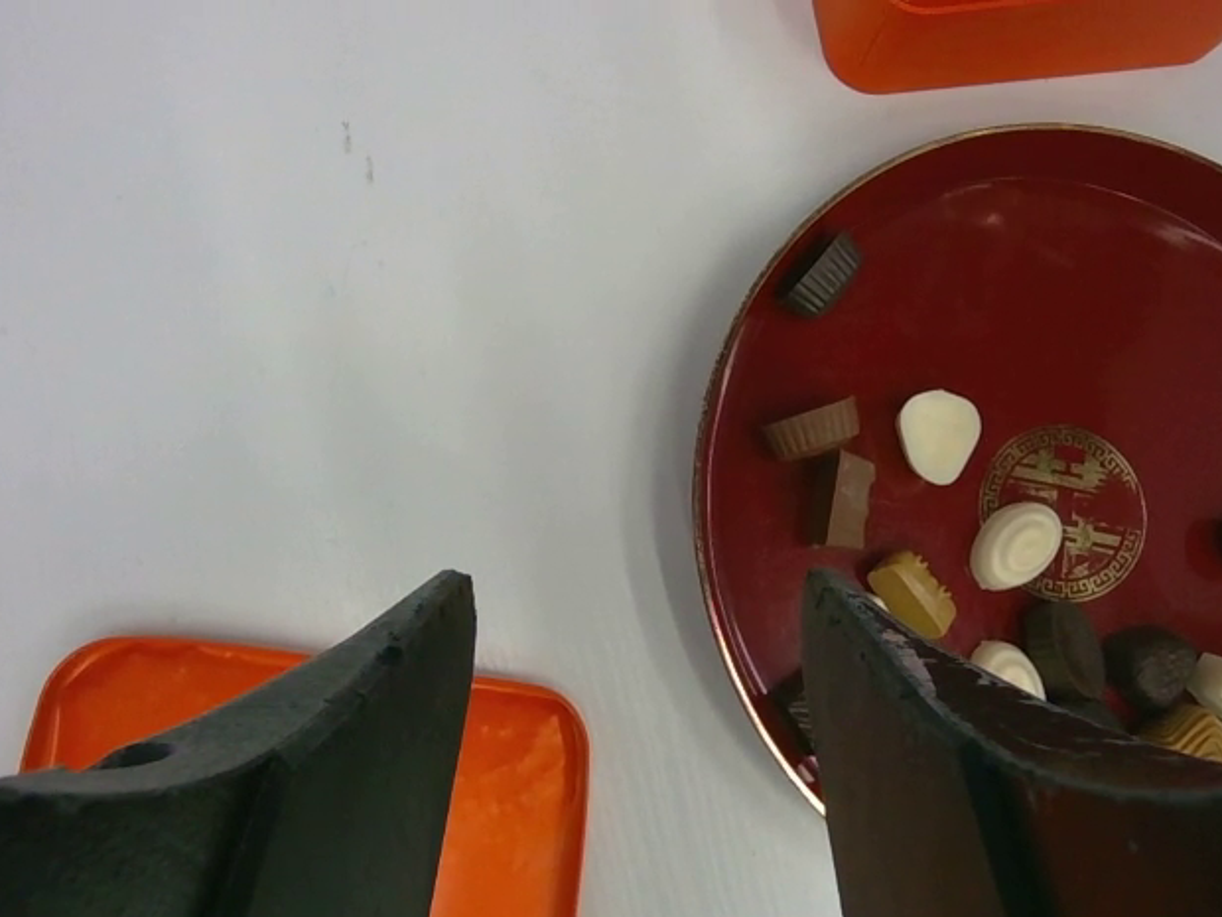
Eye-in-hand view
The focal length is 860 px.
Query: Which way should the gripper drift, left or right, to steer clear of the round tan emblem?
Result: Left.
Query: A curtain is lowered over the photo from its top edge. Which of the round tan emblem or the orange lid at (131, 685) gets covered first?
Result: The round tan emblem.
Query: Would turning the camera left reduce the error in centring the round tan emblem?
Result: No.
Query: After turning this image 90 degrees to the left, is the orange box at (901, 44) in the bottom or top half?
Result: Top.
